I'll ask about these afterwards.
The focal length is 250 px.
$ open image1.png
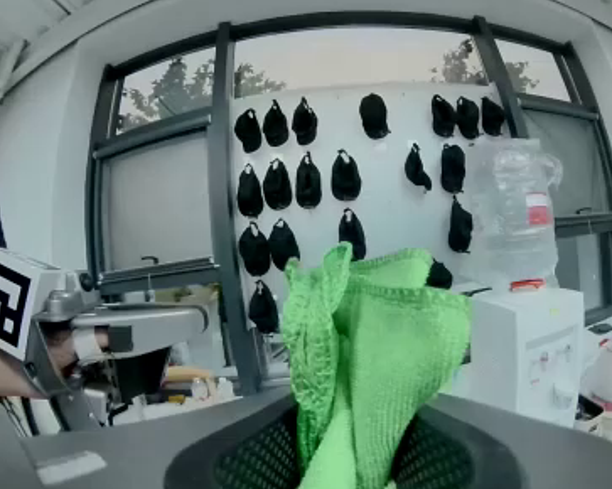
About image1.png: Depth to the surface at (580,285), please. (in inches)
43.0 inches
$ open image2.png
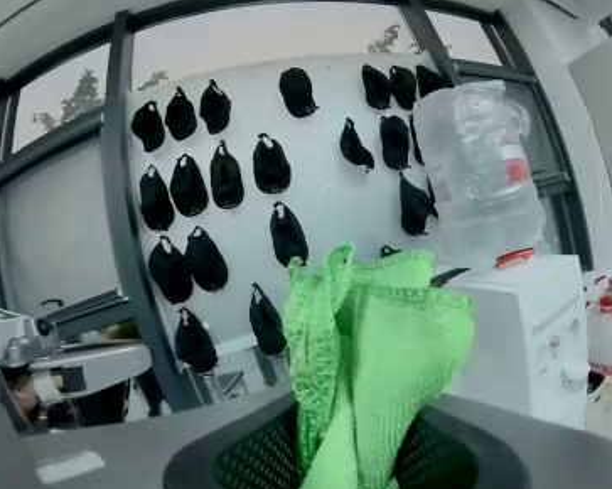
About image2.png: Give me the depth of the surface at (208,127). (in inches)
43.2 inches
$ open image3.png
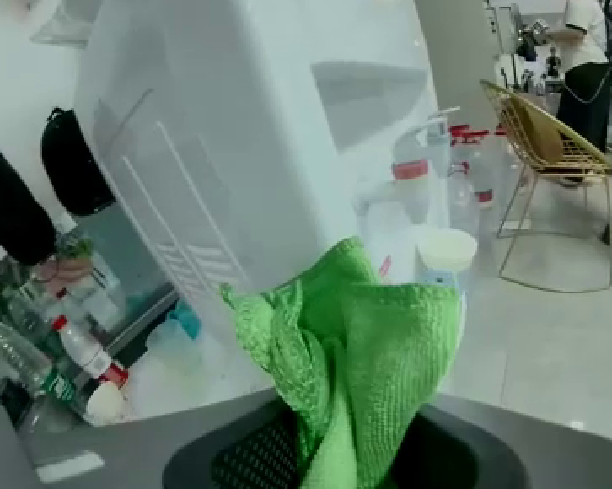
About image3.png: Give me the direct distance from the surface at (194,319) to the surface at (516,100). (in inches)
39.7 inches
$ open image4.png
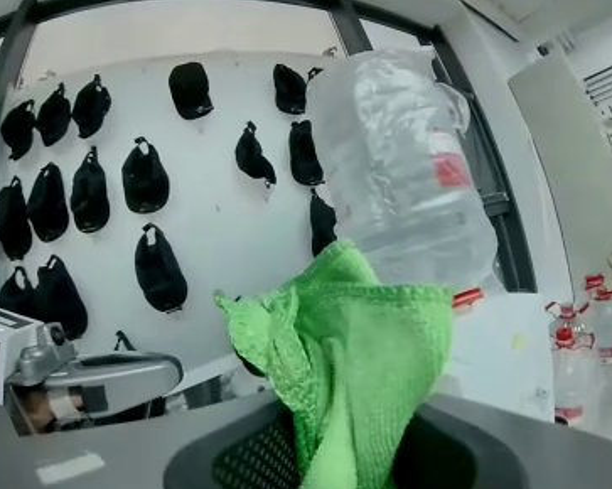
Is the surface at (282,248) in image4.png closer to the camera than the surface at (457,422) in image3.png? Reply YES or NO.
NO
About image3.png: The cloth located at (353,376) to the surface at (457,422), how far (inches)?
1.3 inches
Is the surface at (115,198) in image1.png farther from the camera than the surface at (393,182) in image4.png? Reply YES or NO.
YES
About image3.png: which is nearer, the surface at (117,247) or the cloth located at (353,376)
the cloth located at (353,376)
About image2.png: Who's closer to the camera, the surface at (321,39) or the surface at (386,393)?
the surface at (386,393)
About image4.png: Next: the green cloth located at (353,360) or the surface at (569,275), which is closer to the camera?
the green cloth located at (353,360)
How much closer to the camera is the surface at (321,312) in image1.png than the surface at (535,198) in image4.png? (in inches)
44.2 inches
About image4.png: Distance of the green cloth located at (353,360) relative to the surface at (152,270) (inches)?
31.8 inches
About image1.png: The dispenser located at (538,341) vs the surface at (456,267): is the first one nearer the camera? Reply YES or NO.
YES
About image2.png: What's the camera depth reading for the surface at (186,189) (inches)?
39.9 inches
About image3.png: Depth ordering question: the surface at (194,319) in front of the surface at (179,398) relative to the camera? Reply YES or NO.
NO
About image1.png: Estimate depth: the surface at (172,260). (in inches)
55.8 inches
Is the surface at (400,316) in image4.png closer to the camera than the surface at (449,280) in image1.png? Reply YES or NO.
YES
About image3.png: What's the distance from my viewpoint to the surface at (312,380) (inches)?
2.7 inches
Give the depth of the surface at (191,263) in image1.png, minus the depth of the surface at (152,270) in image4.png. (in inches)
23.0 inches
